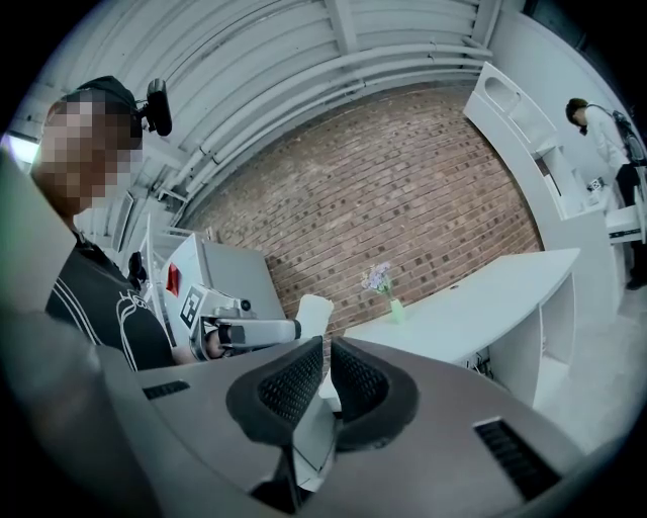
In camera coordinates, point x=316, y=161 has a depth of 117 centimeters.
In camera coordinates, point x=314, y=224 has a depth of 114 centimeters.
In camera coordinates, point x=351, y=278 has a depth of 105 centimeters.
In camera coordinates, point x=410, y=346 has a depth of 49 centimeters.
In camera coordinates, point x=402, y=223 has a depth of 97 centimeters.
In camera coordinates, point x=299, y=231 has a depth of 117 centimeters.
